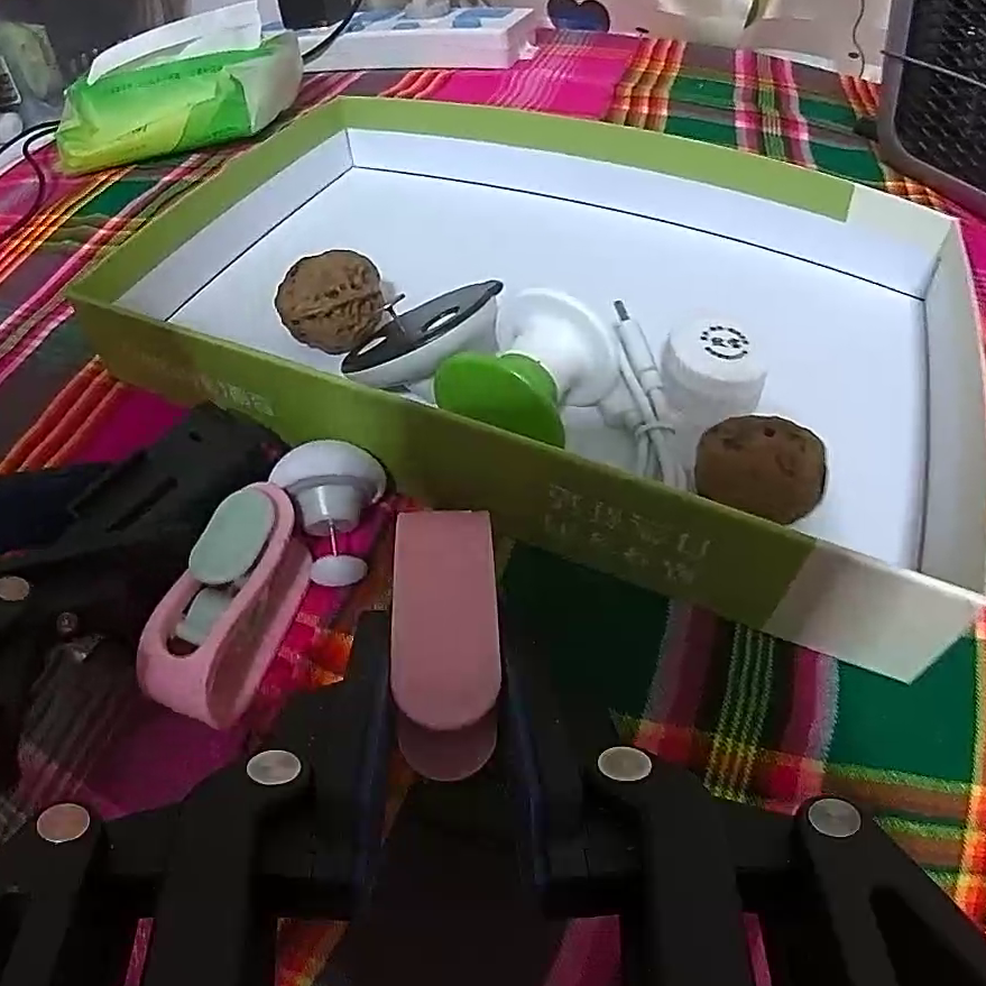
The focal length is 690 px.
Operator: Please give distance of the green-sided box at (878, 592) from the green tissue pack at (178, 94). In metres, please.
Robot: 0.38 metres.
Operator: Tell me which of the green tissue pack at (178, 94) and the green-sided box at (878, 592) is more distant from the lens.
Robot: The green tissue pack.
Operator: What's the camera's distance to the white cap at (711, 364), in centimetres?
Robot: 16 centimetres.
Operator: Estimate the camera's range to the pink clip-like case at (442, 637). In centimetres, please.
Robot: 11 centimetres.
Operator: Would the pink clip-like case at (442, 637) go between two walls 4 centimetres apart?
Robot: Yes.
